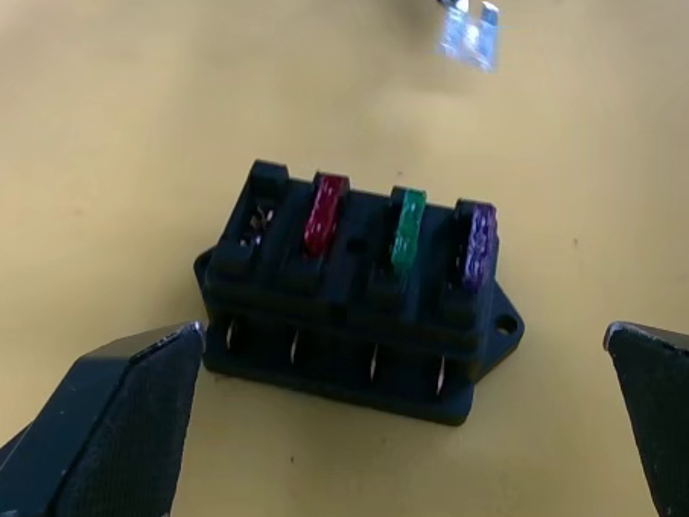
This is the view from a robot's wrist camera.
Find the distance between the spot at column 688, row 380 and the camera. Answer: around 8 centimetres
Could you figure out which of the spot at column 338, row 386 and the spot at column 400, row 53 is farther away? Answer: the spot at column 400, row 53
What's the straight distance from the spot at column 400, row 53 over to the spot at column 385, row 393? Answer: around 13 centimetres
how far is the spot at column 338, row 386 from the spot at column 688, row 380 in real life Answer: around 7 centimetres
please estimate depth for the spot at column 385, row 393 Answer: around 13 centimetres
